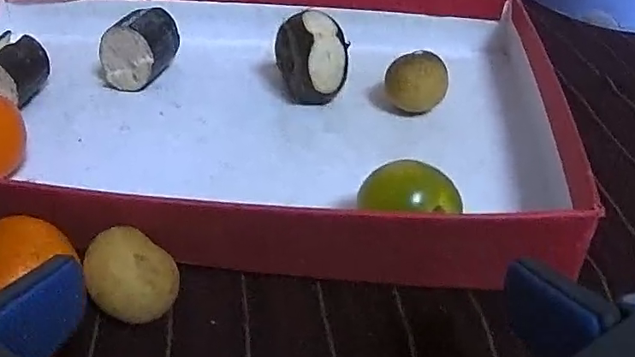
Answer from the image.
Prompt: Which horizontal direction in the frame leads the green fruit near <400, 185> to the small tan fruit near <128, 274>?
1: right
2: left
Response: 2

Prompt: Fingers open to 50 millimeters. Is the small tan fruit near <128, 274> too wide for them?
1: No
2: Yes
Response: 1

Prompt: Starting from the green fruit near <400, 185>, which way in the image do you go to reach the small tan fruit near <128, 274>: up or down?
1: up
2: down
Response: 2

